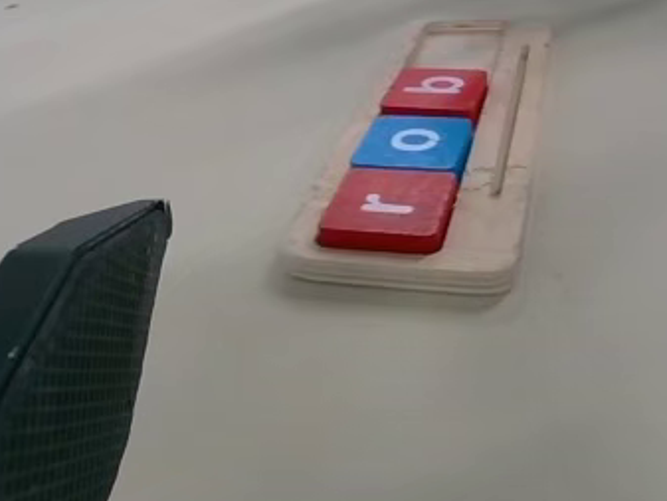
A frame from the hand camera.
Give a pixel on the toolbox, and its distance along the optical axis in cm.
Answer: toolbox not found
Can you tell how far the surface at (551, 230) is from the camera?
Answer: 19.6 centimetres
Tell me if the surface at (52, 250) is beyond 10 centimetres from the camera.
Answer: no
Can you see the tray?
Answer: yes
